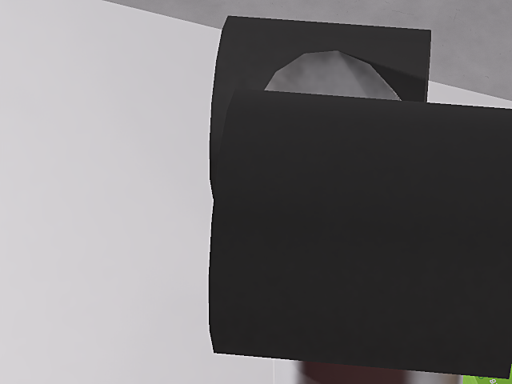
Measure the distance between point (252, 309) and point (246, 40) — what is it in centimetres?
24.5

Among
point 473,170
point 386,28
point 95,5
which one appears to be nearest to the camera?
point 473,170

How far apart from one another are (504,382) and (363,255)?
0.70 m

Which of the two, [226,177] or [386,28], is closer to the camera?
[226,177]

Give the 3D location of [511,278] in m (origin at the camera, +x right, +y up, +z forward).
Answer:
(0.063, -0.021, 0.474)

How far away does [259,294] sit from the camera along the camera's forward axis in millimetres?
484

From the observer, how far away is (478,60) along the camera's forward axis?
7.870 feet

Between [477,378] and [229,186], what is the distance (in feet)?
2.32

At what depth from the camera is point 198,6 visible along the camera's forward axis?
247.4cm

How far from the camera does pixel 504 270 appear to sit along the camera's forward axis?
474 mm

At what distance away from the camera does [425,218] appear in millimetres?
476

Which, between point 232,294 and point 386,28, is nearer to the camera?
point 232,294

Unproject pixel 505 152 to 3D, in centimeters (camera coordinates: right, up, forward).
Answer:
(6.3, 1.0, 48.2)

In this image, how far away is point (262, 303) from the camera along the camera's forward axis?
0.48m

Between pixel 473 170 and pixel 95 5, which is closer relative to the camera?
pixel 473 170

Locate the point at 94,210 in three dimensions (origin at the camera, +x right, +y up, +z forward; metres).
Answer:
(-0.109, -0.012, 1.297)

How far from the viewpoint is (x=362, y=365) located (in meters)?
0.50

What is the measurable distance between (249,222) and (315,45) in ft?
0.80

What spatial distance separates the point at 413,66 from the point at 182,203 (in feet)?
1.99

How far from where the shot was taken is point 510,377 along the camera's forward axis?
1.17 metres

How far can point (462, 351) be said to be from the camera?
487 millimetres

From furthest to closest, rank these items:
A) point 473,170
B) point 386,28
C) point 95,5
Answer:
point 95,5
point 386,28
point 473,170

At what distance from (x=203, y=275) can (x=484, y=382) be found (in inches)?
8.16
